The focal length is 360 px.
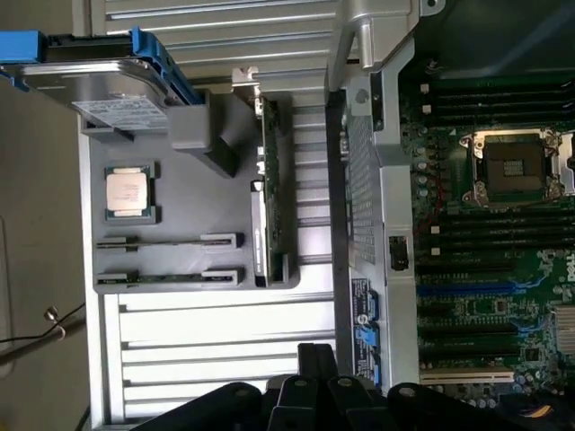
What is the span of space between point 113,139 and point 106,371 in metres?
0.247

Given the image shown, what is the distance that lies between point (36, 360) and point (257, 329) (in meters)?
1.275

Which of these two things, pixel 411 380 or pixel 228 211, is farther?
pixel 228 211

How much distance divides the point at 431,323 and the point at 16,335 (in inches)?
57.21

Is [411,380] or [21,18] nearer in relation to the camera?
[411,380]

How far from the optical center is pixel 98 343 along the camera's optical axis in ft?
1.235

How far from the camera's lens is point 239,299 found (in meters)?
0.373

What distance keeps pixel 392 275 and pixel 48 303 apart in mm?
1402

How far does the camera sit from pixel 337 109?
35.4 centimetres

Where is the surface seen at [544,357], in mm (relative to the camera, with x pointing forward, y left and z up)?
(339, -250, -134)

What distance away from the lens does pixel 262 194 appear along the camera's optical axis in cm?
29.0

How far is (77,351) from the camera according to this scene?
1225 mm

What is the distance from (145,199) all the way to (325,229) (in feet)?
0.616

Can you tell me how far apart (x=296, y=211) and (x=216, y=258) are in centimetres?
9.7

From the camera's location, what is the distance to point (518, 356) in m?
0.340

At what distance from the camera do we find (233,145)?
0.371 m

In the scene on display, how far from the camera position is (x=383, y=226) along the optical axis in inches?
7.88

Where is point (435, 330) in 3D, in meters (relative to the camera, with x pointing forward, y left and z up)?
(0.344, -0.145, -0.109)

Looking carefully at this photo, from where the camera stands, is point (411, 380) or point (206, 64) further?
point (206, 64)

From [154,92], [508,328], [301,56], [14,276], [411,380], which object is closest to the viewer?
[411,380]

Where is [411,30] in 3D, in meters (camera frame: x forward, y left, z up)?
(0.205, -0.073, 0.111)

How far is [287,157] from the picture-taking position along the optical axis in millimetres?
376

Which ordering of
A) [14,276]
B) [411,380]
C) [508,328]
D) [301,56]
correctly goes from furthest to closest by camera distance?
[14,276] > [301,56] > [508,328] > [411,380]
